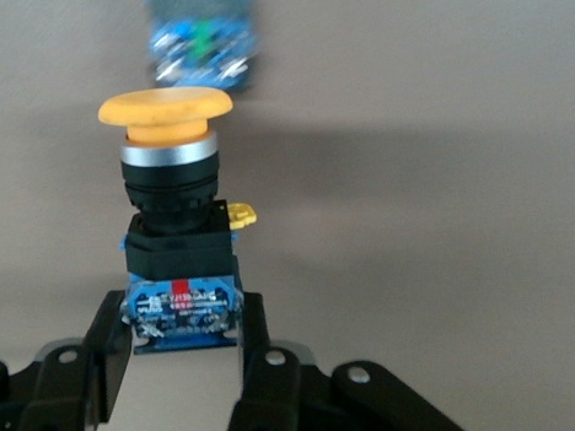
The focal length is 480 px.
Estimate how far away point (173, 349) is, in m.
0.139
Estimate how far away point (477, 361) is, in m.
0.218
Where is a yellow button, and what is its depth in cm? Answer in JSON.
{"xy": [164, 117], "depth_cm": 12.3}
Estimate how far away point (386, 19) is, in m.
0.186
